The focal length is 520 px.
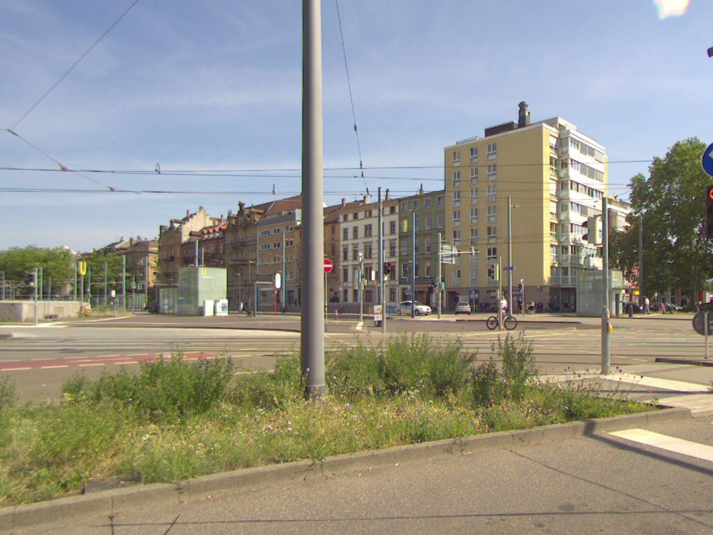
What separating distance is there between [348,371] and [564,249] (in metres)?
65.0

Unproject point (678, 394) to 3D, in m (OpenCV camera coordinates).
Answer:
(4.71, 1.79, 7.22)

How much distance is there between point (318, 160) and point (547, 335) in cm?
1554

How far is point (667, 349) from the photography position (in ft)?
45.0

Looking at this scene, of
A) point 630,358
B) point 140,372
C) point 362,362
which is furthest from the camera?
point 630,358

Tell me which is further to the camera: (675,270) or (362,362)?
(675,270)

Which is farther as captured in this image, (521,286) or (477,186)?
(477,186)

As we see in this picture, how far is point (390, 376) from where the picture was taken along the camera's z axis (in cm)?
733

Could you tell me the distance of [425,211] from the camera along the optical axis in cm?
7799

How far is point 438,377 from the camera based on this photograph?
7.09 meters

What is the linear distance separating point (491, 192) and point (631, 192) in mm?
17627

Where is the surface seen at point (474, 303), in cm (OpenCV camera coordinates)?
(1624, 471, 7034)

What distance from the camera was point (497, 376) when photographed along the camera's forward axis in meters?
7.53

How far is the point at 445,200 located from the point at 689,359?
64839 mm

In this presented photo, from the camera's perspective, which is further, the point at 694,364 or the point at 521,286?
the point at 521,286

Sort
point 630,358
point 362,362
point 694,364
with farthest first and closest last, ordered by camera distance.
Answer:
1. point 630,358
2. point 694,364
3. point 362,362

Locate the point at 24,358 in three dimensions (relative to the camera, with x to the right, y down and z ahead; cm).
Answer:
(-777, 207, 1305)

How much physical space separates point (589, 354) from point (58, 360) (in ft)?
42.3

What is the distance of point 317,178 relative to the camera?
20.9 feet

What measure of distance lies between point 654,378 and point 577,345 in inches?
248

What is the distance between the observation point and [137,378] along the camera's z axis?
20.6 feet

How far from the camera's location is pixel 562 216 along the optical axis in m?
66.5

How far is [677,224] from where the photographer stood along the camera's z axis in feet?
186
